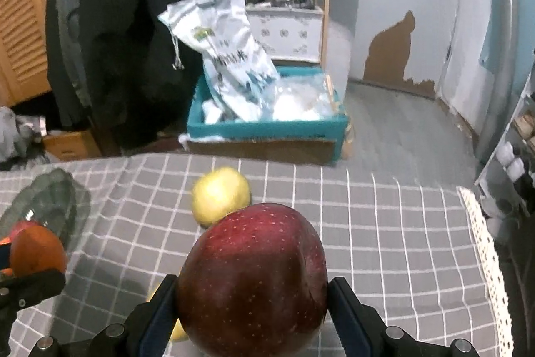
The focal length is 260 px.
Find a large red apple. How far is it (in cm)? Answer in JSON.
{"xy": [250, 294], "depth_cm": 8.4}
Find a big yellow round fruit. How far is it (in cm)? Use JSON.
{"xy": [220, 192], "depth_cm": 29.8}
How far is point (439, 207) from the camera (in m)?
0.321
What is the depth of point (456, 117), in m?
1.200
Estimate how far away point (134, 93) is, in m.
0.607
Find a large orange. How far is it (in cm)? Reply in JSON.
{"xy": [37, 249], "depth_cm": 11.7}
